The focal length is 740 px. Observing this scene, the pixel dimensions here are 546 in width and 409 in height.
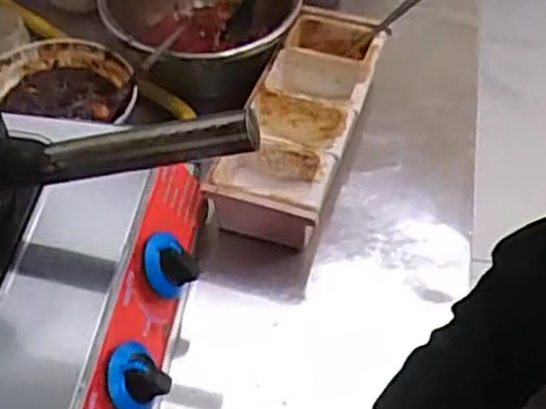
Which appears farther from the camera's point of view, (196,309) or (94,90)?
(94,90)

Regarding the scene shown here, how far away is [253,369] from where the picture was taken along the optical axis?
76.9 cm

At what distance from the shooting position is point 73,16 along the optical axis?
94.2 centimetres

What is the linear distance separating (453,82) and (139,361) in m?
0.549

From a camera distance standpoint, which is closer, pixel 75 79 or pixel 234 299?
pixel 234 299

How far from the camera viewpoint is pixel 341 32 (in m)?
0.858

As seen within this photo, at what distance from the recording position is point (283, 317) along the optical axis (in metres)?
0.750

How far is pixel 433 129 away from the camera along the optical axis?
849mm

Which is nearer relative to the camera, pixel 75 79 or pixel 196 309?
pixel 196 309

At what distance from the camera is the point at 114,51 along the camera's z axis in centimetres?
80.4

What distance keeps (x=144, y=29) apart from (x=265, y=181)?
34.3 cm

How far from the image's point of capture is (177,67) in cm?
79.5

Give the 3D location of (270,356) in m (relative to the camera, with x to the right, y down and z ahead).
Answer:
(-0.002, 0.159, 0.767)

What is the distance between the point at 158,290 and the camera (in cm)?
63.0

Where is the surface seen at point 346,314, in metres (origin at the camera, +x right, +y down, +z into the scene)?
(0.076, 0.115, 0.763)

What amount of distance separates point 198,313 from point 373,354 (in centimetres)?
19.4

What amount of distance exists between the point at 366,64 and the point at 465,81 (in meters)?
0.168

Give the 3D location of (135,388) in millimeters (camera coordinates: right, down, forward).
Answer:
(-104, 139, 556)

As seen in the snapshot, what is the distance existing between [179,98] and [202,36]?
13.6 cm

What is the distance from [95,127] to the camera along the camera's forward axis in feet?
2.154

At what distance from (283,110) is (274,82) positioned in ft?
0.104
